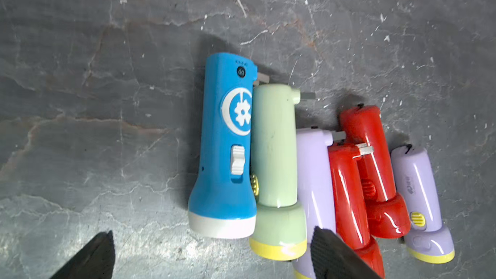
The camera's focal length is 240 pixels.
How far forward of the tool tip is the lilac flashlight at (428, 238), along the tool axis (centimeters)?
Around 12.4 cm forward.
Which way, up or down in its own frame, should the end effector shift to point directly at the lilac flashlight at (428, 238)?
You'd move down.
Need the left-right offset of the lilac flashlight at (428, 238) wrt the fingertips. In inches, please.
For the lilac flashlight at (428, 238): 9.7 in right.
